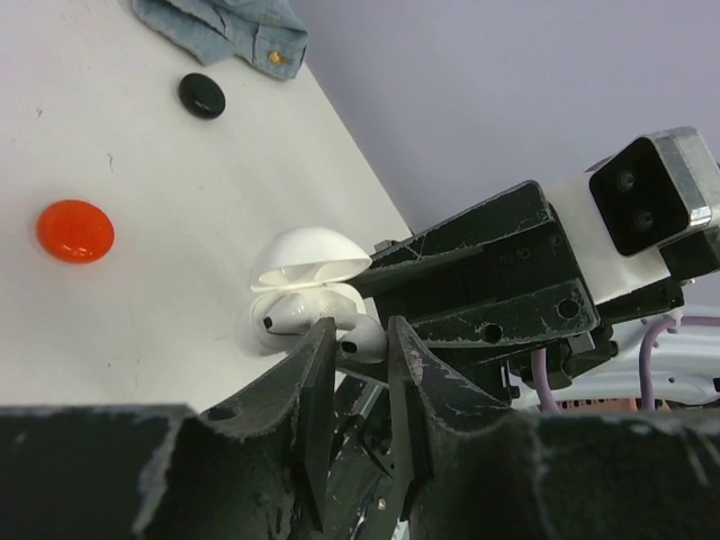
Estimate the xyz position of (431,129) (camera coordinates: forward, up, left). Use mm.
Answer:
(682, 217, -100)

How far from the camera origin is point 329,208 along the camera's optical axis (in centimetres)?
57.3

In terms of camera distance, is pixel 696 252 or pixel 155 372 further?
pixel 155 372

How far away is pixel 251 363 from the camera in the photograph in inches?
16.21

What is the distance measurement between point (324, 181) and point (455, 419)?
539 mm

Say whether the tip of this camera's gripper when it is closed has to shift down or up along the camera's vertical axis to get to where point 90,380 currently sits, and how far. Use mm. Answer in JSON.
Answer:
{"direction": "down", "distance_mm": 60}

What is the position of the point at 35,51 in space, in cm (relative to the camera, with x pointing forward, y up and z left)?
(35.4, 17.8, 27.0)

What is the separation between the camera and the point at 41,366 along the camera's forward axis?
290mm

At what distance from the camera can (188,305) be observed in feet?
1.25

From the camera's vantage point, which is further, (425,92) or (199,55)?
(425,92)

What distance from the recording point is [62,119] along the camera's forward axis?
1.156ft

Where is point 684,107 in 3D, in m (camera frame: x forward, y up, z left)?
(0.538, 0.201, -0.394)

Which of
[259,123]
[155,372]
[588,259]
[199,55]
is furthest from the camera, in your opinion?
[259,123]

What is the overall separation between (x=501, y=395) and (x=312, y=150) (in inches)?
15.03

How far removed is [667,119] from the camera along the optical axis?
551mm

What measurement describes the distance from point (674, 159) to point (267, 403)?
17.0cm

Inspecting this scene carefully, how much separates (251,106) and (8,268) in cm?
32.0

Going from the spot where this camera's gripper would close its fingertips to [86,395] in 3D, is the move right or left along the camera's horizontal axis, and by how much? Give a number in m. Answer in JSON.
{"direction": "left", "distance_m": 0.194}

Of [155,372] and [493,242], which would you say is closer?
[493,242]

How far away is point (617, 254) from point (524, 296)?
0.162ft

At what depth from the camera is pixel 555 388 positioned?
0.32 metres

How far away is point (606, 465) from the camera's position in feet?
0.10

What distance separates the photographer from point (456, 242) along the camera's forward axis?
0.19 meters

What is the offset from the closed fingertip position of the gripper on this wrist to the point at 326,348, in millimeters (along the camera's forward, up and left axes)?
(-32, -2, 8)

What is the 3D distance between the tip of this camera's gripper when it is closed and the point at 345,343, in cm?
2.0

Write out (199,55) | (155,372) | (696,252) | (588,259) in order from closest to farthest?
(696,252) → (588,259) → (155,372) → (199,55)

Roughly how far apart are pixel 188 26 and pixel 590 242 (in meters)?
0.47
